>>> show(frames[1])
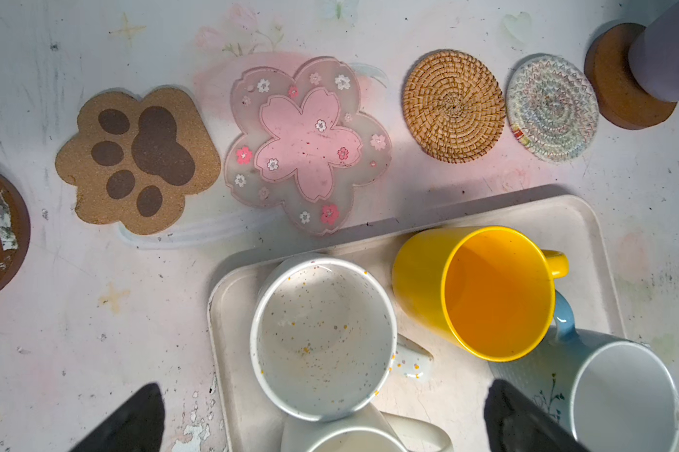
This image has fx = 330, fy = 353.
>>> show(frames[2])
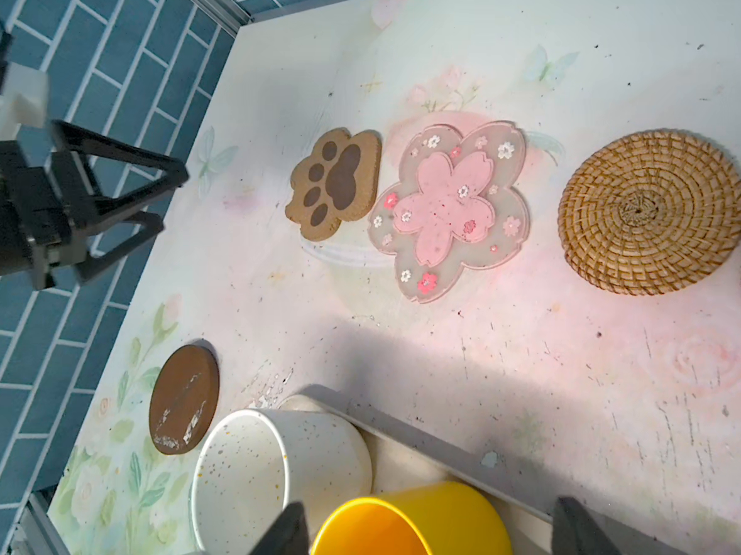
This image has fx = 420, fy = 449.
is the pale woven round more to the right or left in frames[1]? right
